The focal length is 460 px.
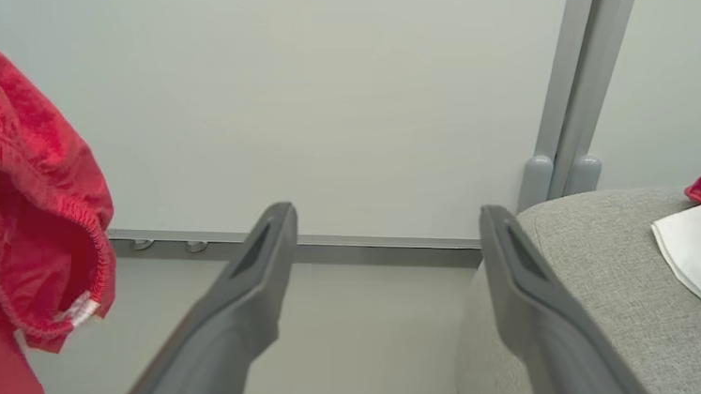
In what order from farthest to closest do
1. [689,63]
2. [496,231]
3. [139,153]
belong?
[139,153], [689,63], [496,231]

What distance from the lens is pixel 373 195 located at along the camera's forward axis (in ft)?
2.373

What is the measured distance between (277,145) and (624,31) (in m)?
0.491

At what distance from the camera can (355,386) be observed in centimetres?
63.4

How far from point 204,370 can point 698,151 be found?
30.65 inches

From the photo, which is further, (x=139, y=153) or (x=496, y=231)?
(x=139, y=153)

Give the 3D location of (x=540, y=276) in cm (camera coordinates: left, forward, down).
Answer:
(-3.6, 8.4, 1.5)

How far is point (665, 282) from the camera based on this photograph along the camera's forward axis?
0.917 feet

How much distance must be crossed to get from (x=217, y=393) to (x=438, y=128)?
617 millimetres

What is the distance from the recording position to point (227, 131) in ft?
2.262

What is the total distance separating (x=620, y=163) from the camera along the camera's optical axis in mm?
658

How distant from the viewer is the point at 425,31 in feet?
1.934

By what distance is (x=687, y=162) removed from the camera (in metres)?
0.645

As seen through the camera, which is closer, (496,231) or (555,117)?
(496,231)

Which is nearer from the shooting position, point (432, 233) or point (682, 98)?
point (682, 98)

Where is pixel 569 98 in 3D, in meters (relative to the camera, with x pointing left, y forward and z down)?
(-0.303, 0.623, -0.136)

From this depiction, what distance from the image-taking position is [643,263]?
0.300 metres

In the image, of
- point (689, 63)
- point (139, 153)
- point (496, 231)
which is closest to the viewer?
point (496, 231)

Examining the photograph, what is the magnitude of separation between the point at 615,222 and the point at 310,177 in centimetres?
46.2

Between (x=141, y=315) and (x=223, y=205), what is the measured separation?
8.95 inches

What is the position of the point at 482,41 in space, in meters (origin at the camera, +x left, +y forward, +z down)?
(-0.171, 0.589, -0.200)

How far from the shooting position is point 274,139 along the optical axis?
689mm

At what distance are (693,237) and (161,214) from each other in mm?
733
